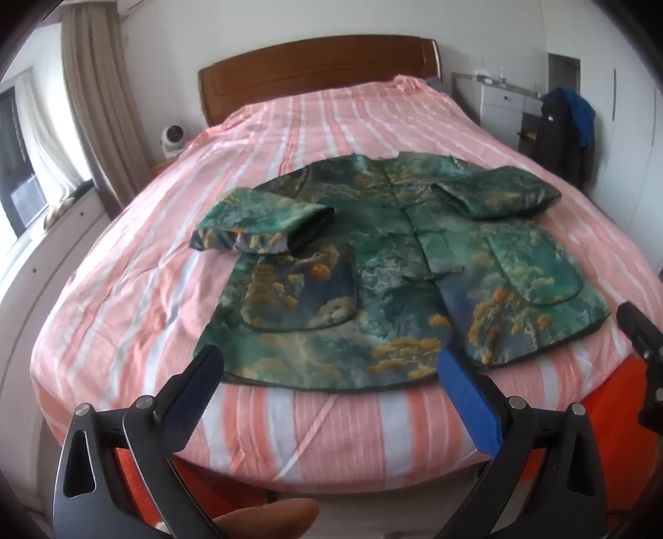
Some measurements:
Pick the farther one: the point at <514, 110> or the point at <330, 415>.
A) the point at <514, 110>
B) the point at <330, 415>
A) the point at <514, 110>
Please give distance of the point at <330, 415> from the point at <238, 130>.
A) 1.53 m
B) 0.76 m
A) 1.53 m
Report the depth difference of the point at <202, 188> with respect to the point at <477, 168>.
A) 0.29 m
B) 0.16 m
B) 0.16 m
Please identify which of the point at <392, 109> and the point at <269, 86> is nearest the camera.
A) the point at <269, 86>
B) the point at <392, 109>
B) the point at <392, 109>
